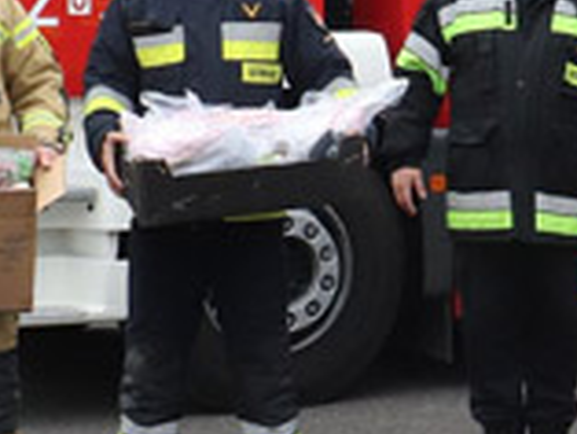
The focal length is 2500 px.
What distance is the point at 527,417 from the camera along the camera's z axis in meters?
6.79

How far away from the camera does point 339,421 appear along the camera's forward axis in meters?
8.05

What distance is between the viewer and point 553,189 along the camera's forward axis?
658cm

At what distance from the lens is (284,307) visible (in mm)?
6579

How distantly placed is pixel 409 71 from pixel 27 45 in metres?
1.01

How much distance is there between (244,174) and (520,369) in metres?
1.07

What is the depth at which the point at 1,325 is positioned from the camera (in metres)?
6.35

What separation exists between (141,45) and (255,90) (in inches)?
11.8

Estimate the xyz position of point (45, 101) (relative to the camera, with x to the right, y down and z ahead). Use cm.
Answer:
(-59, -29, 641)

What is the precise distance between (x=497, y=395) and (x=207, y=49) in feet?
4.05

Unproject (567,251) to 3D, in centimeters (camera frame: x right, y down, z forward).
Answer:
(74, 10, 671)

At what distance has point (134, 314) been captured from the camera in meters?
6.52

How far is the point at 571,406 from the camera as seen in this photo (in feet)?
22.3

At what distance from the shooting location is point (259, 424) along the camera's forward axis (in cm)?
649

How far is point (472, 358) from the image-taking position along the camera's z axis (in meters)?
6.77

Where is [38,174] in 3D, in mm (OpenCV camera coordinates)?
(-586, -102, 6166)

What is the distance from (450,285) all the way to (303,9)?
2019 mm
